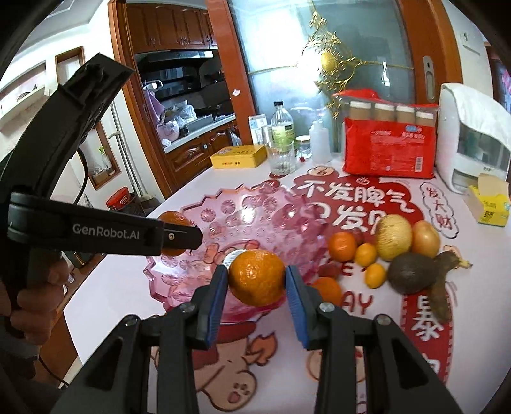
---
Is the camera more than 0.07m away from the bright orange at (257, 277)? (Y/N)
Y
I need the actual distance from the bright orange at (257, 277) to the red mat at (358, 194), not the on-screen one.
About 0.389m
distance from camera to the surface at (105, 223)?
About 0.063m
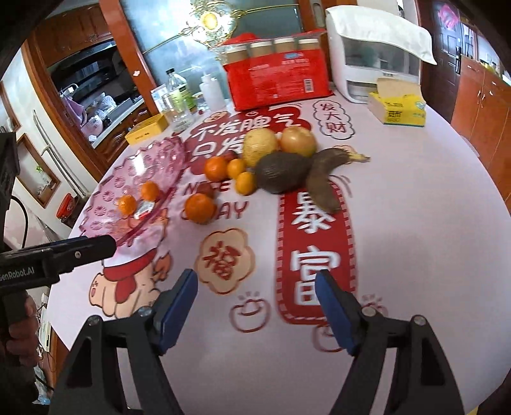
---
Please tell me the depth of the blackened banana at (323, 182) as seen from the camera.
About 0.254m
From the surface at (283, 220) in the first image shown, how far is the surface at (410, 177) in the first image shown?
About 0.415m
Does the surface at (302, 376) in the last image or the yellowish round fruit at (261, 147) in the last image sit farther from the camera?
The yellowish round fruit at (261, 147) in the last image
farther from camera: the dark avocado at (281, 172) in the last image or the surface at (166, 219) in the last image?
The surface at (166, 219) in the last image
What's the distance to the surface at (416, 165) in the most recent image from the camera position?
About 0.262m
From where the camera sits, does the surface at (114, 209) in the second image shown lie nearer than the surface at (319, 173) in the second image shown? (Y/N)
N
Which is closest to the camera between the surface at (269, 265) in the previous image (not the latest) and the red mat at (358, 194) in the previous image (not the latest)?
The surface at (269, 265) in the previous image (not the latest)
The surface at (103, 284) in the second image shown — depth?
About 0.269m
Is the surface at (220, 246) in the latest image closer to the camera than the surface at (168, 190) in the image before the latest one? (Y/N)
Y
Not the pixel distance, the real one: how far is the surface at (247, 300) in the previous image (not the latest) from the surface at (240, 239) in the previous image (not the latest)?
About 0.251m
